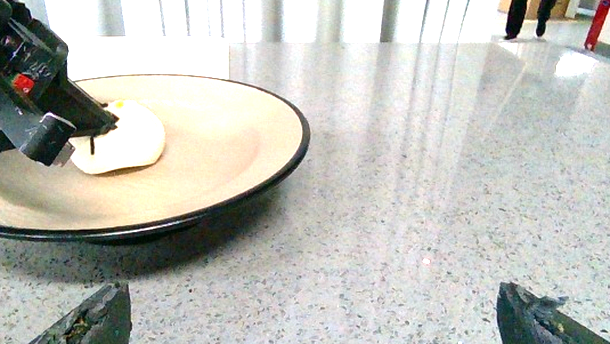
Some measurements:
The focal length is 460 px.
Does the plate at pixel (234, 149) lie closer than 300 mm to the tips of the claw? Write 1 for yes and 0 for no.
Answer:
1
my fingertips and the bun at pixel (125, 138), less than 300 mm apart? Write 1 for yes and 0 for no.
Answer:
1
